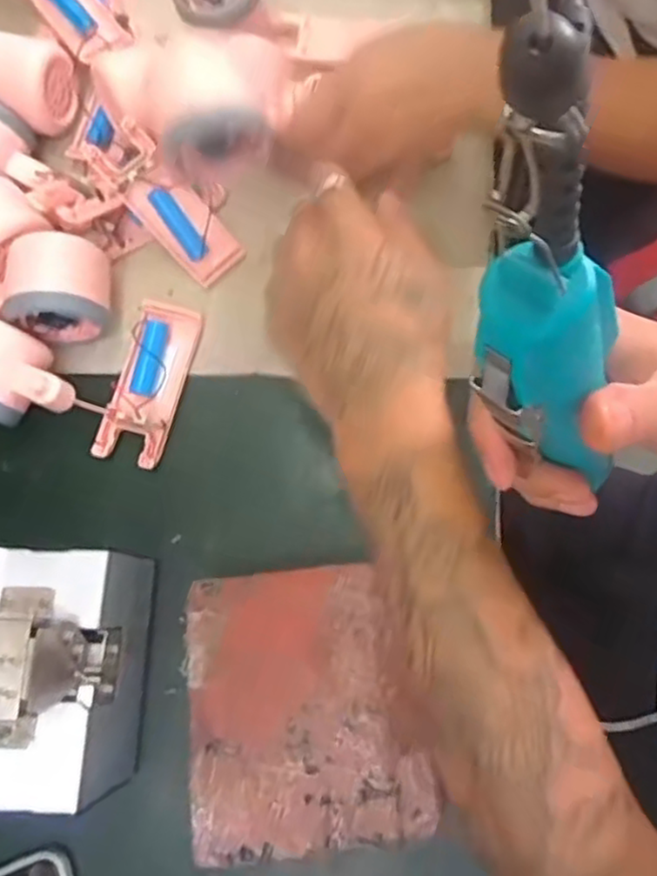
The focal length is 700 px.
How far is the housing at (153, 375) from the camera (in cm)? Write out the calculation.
Edge pixels: (191, 310), (139, 467)
True size ≈ 10.7 cm
Size in the image = sqrt((191 - 139)^2 + (467 - 310)^2) = 165 px
Depth = focal length * true size / size in the image = 700 * 10.7 / 165 = 45.4 cm
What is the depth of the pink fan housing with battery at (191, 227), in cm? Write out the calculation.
Edge pixels: (138, 180), (226, 273)
True size ≈ 8.5 cm
Size in the image = sqrt((226 - 138)^2 + (273 - 180)^2) = 128 px
Depth = focal length * true size / size in the image = 700 * 8.5 / 128 = 46.5 cm
